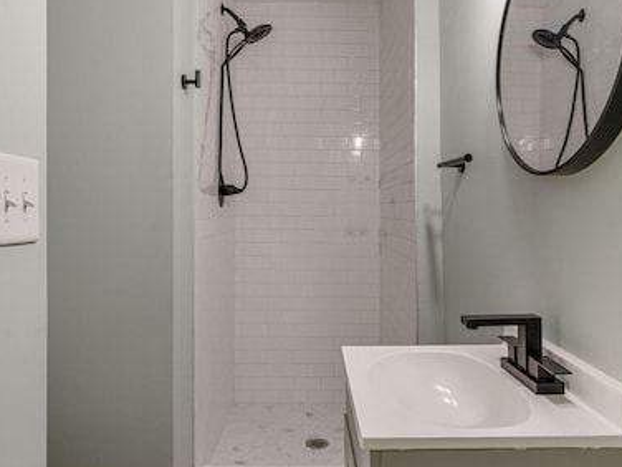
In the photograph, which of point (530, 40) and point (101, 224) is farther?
point (101, 224)

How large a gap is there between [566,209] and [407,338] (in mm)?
1253

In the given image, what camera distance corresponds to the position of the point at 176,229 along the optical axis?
5.59 feet

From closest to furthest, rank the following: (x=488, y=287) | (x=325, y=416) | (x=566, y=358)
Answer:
(x=566, y=358) < (x=488, y=287) < (x=325, y=416)

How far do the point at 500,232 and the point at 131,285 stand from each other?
1130mm

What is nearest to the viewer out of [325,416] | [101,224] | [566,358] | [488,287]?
[566,358]

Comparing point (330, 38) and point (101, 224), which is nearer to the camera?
point (101, 224)

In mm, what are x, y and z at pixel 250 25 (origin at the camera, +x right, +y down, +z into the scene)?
(-334, -1161, 2851)

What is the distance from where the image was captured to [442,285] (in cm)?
189

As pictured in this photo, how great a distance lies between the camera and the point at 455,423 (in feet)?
3.39

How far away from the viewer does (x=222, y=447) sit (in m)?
2.34

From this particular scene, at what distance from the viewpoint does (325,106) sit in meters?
2.86

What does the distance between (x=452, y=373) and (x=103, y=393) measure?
1.14 metres

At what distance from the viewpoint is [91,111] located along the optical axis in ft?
5.44

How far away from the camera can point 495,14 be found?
51.4 inches

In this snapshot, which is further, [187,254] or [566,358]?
[187,254]

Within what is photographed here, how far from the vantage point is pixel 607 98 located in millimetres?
781

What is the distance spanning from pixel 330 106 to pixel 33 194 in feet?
7.43

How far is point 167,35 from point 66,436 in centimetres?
132

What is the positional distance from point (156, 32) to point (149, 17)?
0.17 ft

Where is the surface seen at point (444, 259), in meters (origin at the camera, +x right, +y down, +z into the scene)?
(0.48, 0.09, 1.88)

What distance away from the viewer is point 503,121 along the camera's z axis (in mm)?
1205

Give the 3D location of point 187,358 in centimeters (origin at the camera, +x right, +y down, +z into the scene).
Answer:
(-43, 44, 189)
